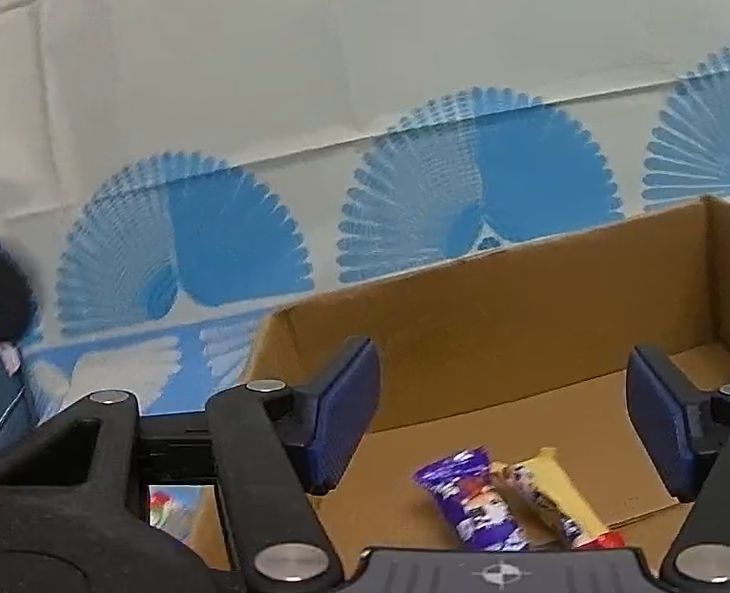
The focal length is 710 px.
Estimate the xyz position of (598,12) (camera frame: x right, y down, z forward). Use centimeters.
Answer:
(21.7, -26.7, 60.9)

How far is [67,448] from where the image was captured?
0.290 ft

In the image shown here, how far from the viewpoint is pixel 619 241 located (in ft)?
1.285

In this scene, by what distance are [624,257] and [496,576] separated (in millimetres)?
367

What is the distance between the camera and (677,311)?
1.344 ft

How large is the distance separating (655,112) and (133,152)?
506 mm

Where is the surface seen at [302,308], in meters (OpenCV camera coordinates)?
(-0.037, 0.008, 0.419)

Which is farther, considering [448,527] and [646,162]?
[646,162]

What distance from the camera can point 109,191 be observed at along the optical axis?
663mm

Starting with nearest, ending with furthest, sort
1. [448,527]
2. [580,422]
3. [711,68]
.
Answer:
[448,527] < [580,422] < [711,68]

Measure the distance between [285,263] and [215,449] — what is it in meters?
0.586

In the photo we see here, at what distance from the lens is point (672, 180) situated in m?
0.638

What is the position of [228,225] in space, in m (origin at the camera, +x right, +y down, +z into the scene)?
(-0.130, -0.063, 0.664)

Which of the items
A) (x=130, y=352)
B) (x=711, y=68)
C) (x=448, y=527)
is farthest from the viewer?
(x=130, y=352)

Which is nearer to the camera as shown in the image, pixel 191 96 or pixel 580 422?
pixel 580 422

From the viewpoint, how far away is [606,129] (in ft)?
2.071

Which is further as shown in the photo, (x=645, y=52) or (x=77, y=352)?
(x=77, y=352)

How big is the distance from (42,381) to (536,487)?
0.553 meters

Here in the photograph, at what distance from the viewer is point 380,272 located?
0.664 m

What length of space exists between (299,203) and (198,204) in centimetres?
9.7

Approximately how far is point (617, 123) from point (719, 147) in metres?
0.110

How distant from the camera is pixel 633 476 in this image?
1.125ft

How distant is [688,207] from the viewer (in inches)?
15.09
